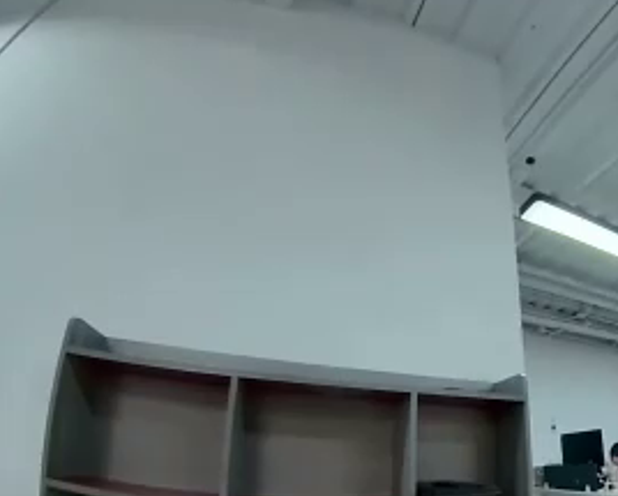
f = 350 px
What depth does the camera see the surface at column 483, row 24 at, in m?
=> about 1.502 m
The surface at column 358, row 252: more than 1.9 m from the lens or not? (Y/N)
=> N
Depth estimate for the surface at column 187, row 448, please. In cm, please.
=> about 63.9 cm
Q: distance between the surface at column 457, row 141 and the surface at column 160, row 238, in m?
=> about 0.948 m
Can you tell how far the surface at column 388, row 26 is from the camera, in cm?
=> about 153.8 cm
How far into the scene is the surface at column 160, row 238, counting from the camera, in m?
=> about 0.877 m
